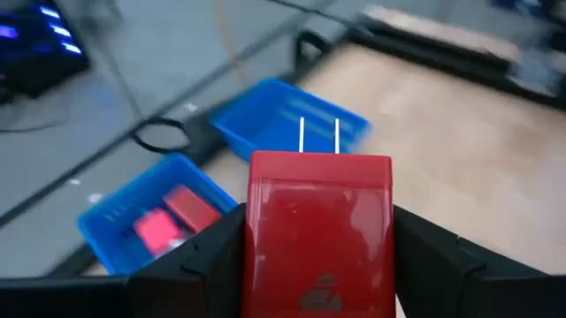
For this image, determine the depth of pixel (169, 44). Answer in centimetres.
About 220.4 centimetres
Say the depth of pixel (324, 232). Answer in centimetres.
About 8.2 centimetres
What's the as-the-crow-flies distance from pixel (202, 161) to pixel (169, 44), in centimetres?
About 220.8 centimetres
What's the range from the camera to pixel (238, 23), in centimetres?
About 239.1 centimetres
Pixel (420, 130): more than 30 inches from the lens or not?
No
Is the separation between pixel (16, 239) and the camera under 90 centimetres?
No
